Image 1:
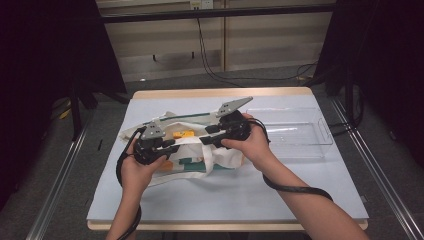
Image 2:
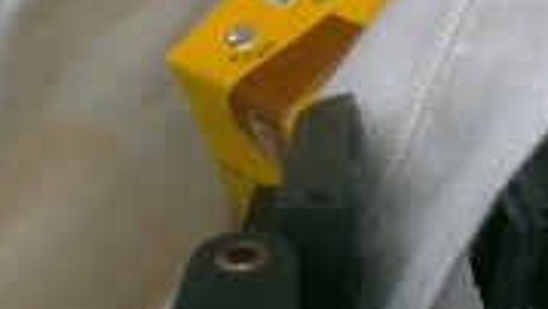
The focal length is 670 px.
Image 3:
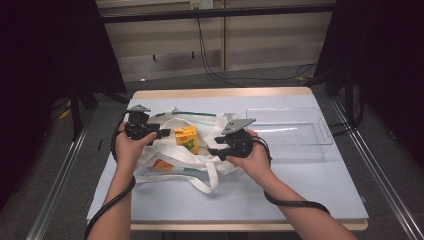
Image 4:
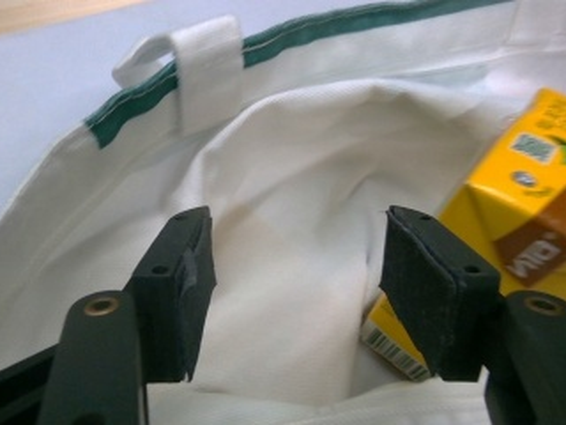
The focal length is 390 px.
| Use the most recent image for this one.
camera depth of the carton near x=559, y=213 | 9.8 cm |
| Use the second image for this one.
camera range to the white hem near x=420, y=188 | 8.4 cm |
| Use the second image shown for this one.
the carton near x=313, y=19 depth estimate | 10.6 cm |
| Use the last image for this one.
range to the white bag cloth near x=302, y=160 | 18.1 cm |
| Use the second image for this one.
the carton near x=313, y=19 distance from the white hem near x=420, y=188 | 3.6 cm |
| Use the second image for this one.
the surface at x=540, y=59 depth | 8.0 cm |
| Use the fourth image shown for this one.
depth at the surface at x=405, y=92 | 14.3 cm |
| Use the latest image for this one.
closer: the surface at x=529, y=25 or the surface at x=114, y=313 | the surface at x=114, y=313 |
